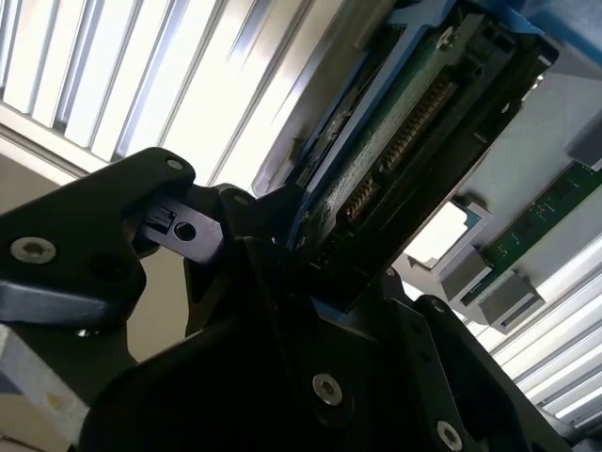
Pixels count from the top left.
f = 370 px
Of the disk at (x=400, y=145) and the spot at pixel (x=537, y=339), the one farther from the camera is the spot at pixel (x=537, y=339).
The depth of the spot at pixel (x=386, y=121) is 10.1 cm.
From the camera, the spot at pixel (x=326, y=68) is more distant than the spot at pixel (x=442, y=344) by 9.7 cm.
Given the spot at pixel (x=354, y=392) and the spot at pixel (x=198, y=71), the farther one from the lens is the spot at pixel (x=198, y=71).
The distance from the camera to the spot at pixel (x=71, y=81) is 22.5 cm.
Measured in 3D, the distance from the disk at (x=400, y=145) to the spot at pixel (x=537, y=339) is 27.7 cm.
